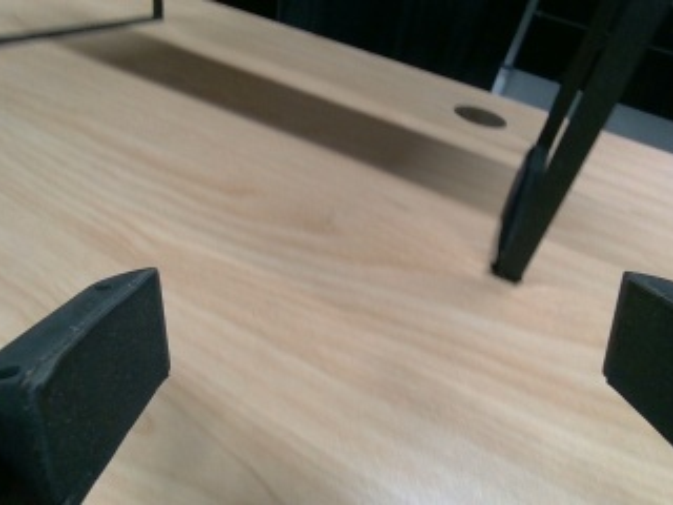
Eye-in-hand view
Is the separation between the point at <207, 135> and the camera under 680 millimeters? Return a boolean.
True
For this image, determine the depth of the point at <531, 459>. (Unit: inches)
6.5
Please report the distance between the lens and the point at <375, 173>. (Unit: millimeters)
311
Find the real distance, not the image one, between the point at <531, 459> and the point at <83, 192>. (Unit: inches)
9.6
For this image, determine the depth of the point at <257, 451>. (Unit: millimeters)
151
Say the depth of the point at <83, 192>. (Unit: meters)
0.242
